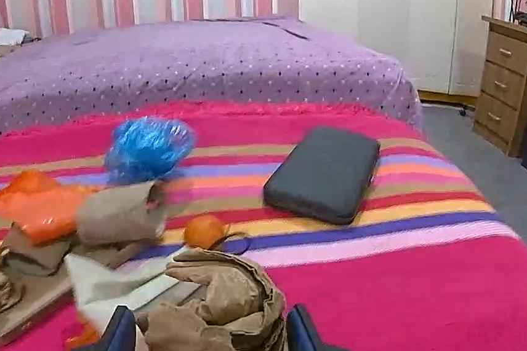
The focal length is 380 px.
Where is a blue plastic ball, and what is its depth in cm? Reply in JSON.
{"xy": [148, 147], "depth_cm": 31.6}
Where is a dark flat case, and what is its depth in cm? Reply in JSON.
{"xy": [323, 172], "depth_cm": 32.7}
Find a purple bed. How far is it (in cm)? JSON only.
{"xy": [148, 70], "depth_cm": 98.4}
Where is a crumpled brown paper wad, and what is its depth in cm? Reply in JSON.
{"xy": [228, 335], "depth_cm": 9.5}
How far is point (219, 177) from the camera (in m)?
0.35
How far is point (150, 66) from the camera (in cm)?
99.9
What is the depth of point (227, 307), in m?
0.10
